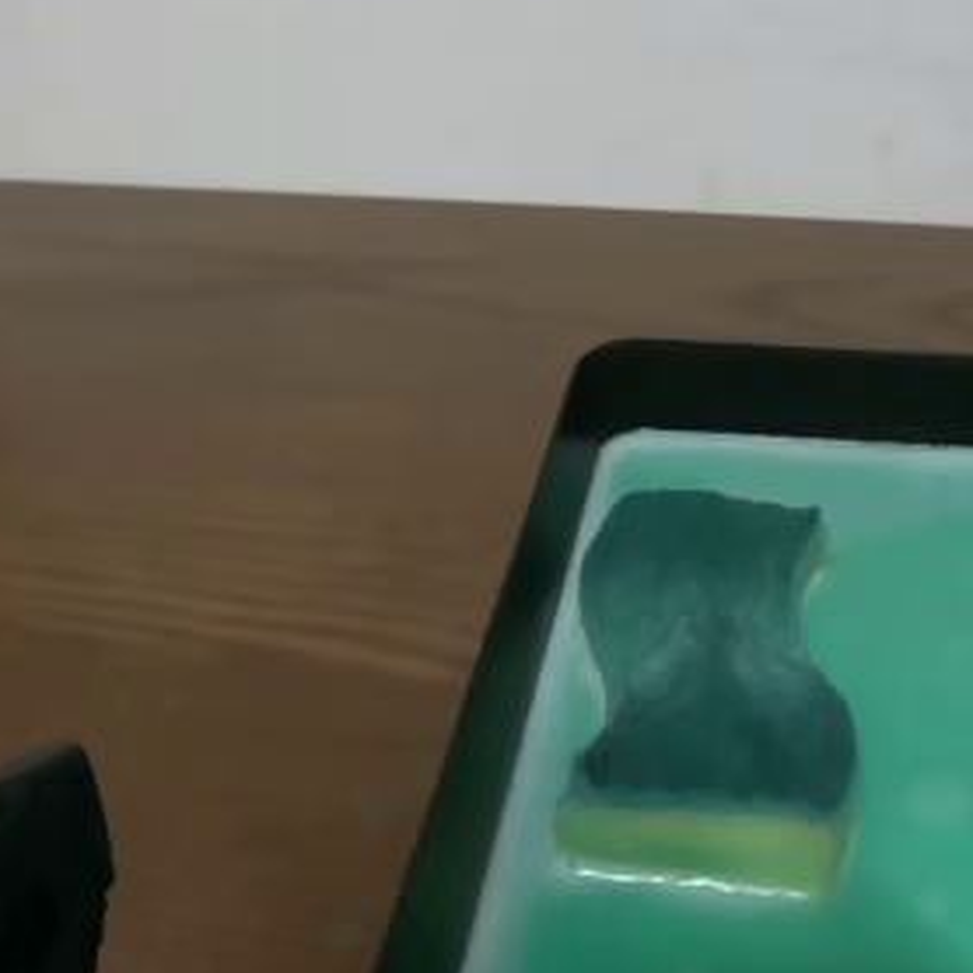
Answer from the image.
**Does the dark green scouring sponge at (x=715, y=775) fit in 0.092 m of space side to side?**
yes

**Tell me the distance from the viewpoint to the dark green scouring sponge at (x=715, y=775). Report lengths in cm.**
About 29.0 cm.

